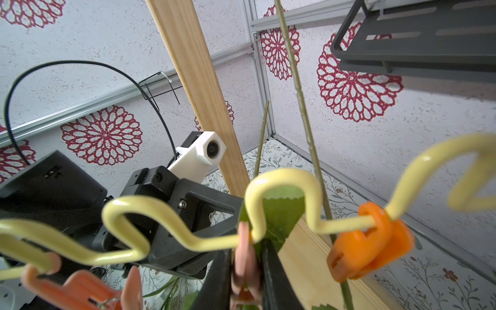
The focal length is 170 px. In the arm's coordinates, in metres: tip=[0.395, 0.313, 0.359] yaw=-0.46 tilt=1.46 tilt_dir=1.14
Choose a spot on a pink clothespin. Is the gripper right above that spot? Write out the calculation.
Pink clothespin: pixel (244, 236)
Spot straight below the gripper: (247, 250)
Gap right in the picture ~ 0.004 m
Gap up in the picture ~ -0.006 m (measured in the arm's xy plane; from this camera angle, the point appears above the landing spot)
Picture right, in the arm's axes = (cos(yaw), sin(yaw)) = (cos(-0.46), sin(-0.46)) = (0.896, -0.444)
Picture up, in the arm's axes = (-sin(yaw), cos(yaw)) = (0.444, 0.896)
Move = gap right * picture right + gap up * picture up = 0.004 * (0.896, -0.444) + (-0.006) * (0.444, 0.896) = (0.001, -0.007) m
Target = tip + move = (0.395, 0.313) + (0.001, -0.007) = (0.396, 0.306) m
Distance to move = sqrt(0.001**2 + (-0.007)**2) = 0.007 m
Lined up (within 0.02 m)? 0.007 < 0.02, so yes
